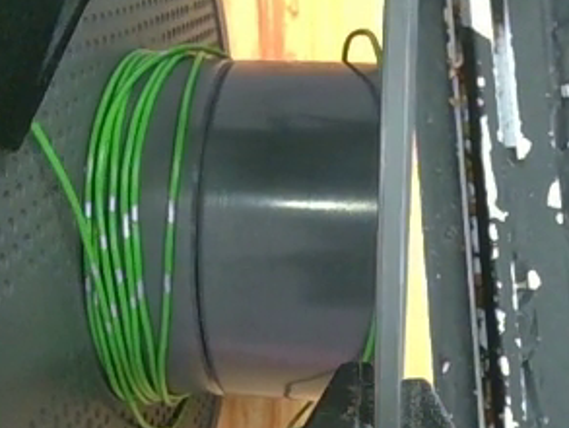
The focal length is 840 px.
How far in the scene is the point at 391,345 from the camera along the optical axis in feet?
0.362

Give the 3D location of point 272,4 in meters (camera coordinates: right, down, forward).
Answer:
(-0.003, -0.085, 0.354)

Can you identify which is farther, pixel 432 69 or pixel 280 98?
pixel 432 69

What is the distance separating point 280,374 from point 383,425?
73mm

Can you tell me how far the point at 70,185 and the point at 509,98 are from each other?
0.877ft

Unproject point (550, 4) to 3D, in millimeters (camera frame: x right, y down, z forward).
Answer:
(132, -103, 411)

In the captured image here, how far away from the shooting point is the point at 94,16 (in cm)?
17.9

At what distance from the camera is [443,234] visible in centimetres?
35.8

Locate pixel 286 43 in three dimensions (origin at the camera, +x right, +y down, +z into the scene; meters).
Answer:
(0.002, -0.068, 0.351)

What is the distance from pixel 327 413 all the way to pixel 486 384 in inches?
9.55

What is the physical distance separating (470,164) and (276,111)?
0.215 meters

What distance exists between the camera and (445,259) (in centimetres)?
35.4

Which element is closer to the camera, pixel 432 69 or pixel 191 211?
pixel 191 211

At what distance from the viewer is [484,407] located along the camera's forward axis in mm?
340

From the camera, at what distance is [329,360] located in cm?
17.4

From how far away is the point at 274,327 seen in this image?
0.566 feet

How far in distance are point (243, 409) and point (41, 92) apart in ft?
0.603

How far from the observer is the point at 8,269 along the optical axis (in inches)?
5.71

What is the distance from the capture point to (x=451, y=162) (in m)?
0.374

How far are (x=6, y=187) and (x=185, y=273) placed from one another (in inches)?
1.61
